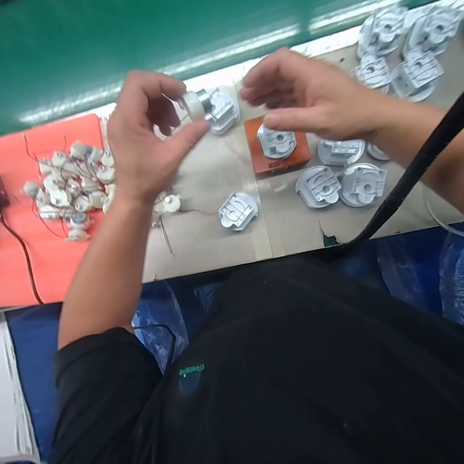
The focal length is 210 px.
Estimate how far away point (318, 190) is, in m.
0.337
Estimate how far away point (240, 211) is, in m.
0.354
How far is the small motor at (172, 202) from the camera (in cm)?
40.4
